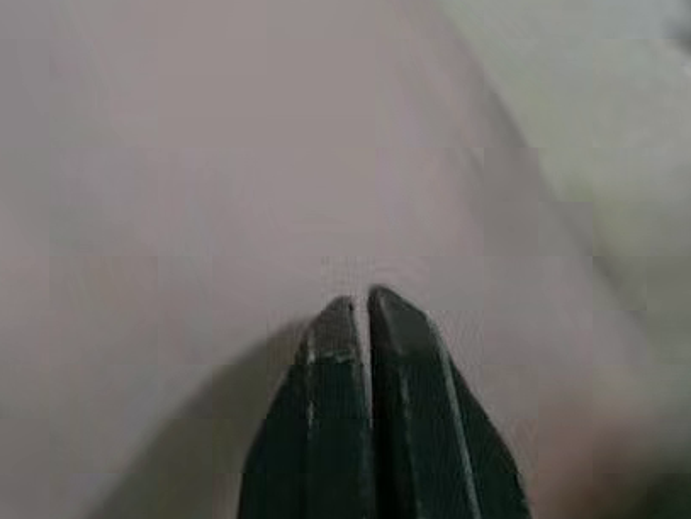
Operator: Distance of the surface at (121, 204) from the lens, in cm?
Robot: about 10.1 centimeters
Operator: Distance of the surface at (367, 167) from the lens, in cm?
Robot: about 13.1 centimeters
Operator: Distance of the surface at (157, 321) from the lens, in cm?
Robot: about 10.0 centimeters
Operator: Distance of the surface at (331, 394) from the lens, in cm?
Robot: about 7.7 centimeters
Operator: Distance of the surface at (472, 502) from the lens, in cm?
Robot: about 7.1 centimeters
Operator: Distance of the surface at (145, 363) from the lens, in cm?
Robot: about 9.9 centimeters
